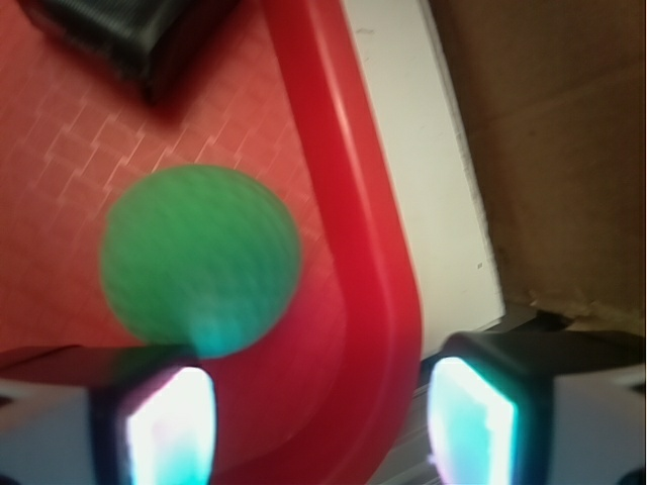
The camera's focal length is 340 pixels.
Q: Are the camera and point (358, 301) more than 20 cm apart? Return a boolean.
A: false
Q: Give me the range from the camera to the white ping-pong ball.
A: no white ping-pong ball in view
Q: So how far away from us is the orange tray seen at (349, 253) in this picture?
A: approx. 9.4 cm
Q: Where in the image can you see the black block?
A: (130, 40)
